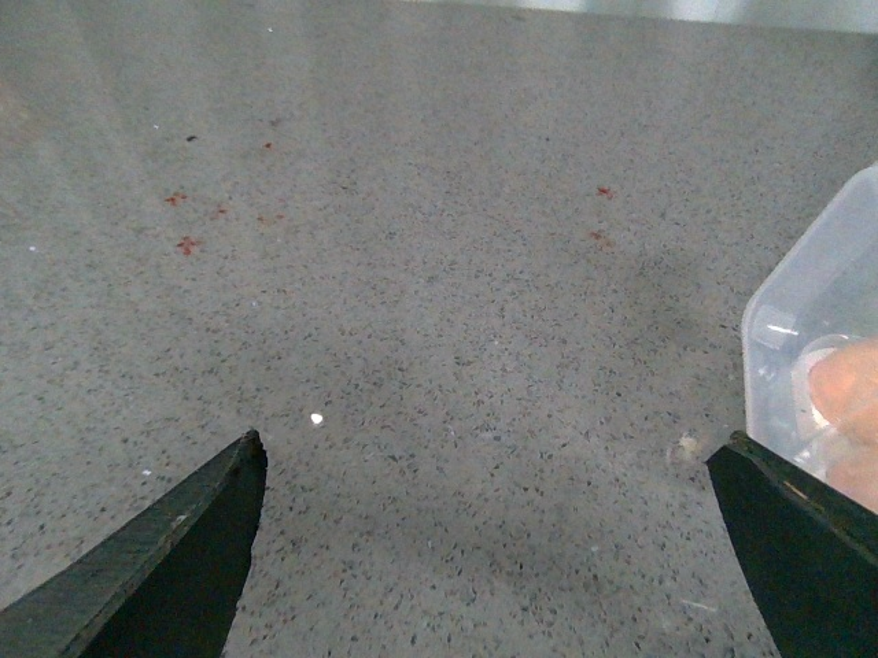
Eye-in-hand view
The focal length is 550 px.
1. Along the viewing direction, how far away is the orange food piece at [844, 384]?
Roughly 0.200 m.
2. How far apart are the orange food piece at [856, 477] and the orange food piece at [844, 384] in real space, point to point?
Roughly 0.035 m.
